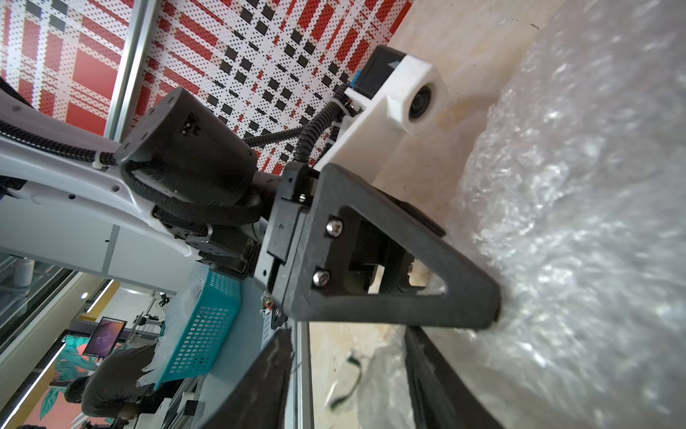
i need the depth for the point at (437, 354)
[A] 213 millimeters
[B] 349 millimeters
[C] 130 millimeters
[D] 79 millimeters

[D] 79 millimeters

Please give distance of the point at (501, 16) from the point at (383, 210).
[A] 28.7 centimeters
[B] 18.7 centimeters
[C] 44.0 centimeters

[A] 28.7 centimeters

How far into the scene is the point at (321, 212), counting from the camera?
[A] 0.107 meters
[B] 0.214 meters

[A] 0.107 meters

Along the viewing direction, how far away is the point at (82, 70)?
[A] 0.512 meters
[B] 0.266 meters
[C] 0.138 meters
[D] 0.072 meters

[A] 0.512 meters

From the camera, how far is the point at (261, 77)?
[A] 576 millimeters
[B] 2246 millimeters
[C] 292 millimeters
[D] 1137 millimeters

[A] 576 millimeters

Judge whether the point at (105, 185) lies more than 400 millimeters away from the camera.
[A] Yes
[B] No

[B] No

